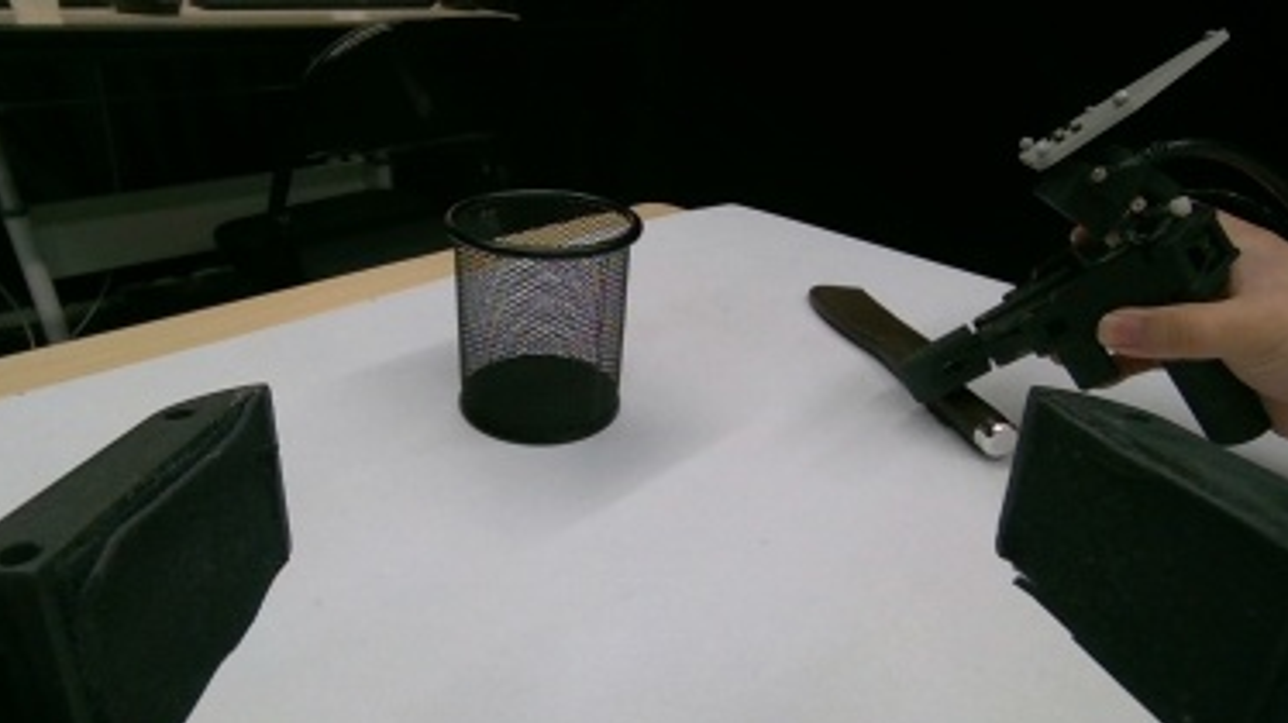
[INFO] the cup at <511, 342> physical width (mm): 76
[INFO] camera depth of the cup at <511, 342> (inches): 13.1
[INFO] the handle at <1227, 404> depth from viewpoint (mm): 325
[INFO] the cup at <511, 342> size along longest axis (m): 0.127
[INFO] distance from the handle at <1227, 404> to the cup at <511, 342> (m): 0.316
